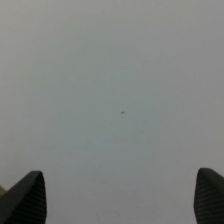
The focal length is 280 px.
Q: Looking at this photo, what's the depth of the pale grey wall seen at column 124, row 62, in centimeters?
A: 35.5 cm.
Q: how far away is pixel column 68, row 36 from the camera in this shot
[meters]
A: 0.392 m.
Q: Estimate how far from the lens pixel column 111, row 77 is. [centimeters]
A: 37.1 cm.
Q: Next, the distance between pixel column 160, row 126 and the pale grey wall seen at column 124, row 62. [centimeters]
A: 9.2 cm.
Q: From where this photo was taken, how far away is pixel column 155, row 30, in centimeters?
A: 32.6 cm.
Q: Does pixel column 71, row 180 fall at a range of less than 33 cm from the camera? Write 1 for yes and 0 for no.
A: 0
